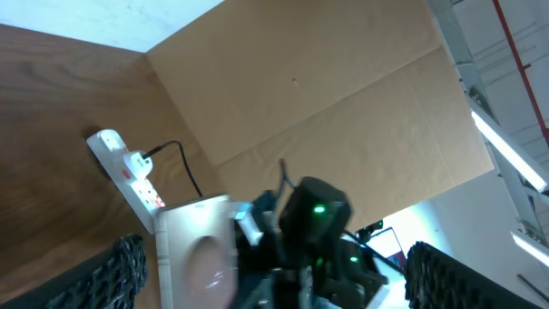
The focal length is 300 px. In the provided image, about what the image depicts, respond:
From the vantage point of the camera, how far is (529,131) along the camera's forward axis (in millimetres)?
2612

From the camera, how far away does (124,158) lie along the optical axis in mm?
497

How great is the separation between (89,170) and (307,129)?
0.588m

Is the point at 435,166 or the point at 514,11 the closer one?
the point at 435,166

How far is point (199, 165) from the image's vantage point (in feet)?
2.865

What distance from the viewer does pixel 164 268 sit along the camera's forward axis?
0.188m

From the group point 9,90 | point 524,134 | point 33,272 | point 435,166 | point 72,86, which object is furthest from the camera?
point 524,134

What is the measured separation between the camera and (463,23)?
8.128ft

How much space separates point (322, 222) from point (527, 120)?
10.503 ft

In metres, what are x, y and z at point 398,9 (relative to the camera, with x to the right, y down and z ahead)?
(0.337, -0.392, 0.787)

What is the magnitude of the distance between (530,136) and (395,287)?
3.157m

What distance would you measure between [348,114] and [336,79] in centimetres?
11.1

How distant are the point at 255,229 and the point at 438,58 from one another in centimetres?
78.8

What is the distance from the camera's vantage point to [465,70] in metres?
2.702

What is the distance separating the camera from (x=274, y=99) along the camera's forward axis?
0.881 m

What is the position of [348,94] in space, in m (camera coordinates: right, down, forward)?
(0.217, -0.176, 0.858)

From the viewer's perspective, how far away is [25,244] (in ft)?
1.121

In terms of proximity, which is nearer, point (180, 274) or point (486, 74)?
point (180, 274)

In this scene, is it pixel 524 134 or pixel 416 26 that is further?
pixel 524 134

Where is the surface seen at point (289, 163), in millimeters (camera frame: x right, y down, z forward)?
(49, 27, 931)

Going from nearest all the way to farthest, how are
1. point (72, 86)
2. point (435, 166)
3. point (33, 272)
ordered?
1. point (33, 272)
2. point (72, 86)
3. point (435, 166)

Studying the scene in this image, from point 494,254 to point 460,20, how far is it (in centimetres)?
257.0

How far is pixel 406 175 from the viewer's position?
90.1cm
